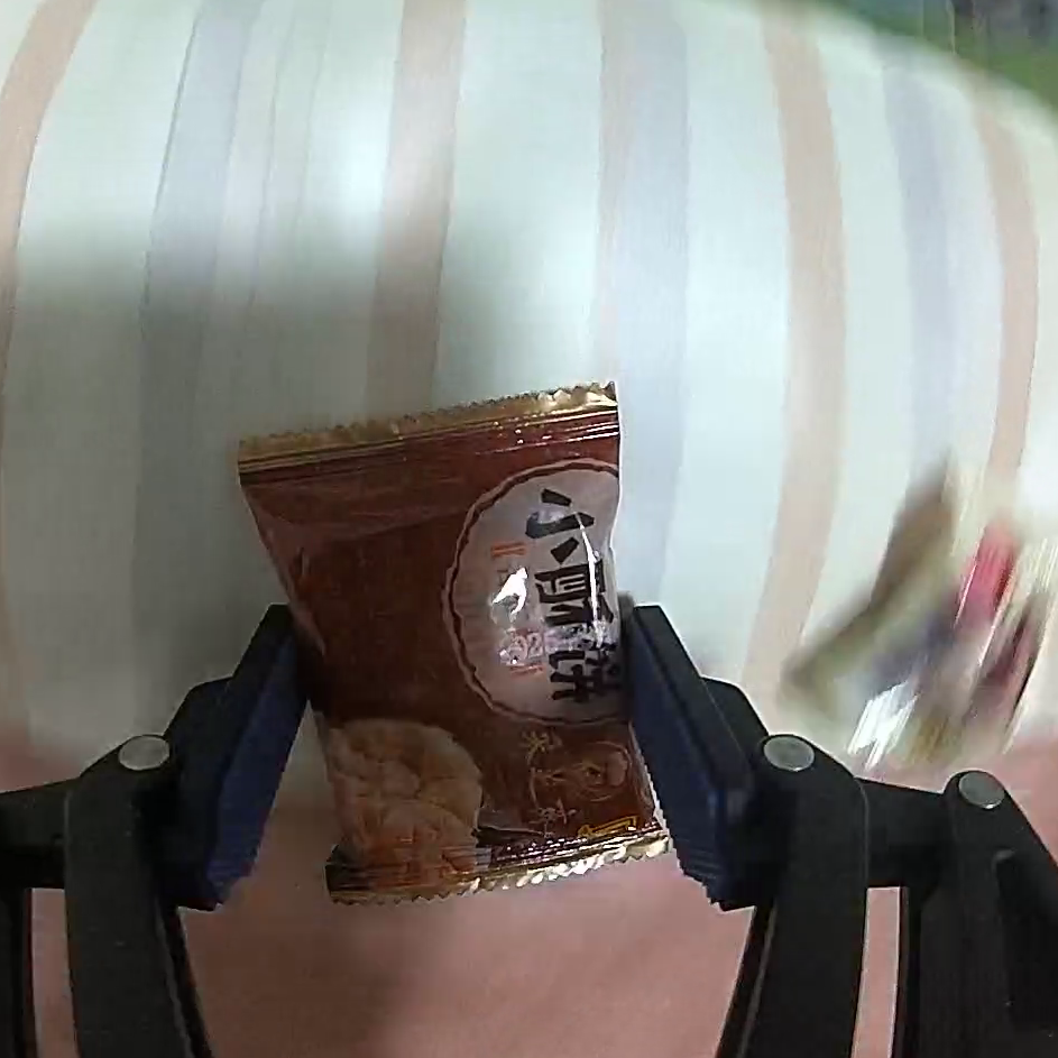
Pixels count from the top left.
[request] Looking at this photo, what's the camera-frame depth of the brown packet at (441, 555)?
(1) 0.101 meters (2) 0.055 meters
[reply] (1) 0.101 meters
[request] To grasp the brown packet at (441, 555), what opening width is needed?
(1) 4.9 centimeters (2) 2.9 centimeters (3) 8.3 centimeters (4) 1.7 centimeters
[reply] (1) 4.9 centimeters
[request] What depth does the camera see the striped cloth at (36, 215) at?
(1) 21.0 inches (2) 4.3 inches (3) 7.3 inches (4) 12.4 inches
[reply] (2) 4.3 inches
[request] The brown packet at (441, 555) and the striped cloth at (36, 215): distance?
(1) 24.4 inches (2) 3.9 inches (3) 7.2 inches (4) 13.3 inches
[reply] (2) 3.9 inches
